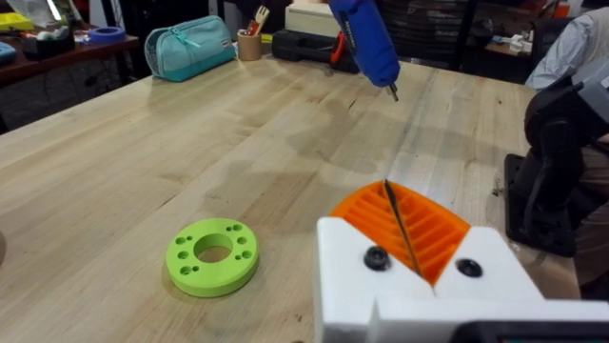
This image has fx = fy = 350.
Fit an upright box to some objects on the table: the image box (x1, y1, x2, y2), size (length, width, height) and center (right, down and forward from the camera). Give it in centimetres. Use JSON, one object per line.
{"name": "green plastic ring", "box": [166, 218, 259, 297], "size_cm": [8.3, 8.0, 2.0], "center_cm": [-8.9, 8.6, 34.0]}

